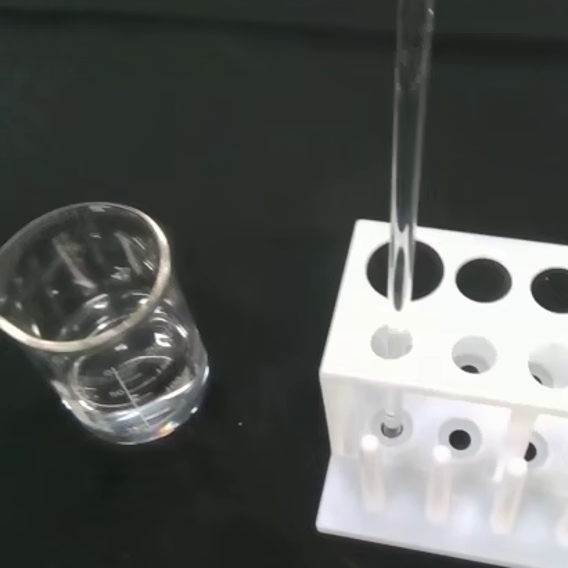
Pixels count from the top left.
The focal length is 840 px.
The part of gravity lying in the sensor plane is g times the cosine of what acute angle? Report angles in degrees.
about 57°
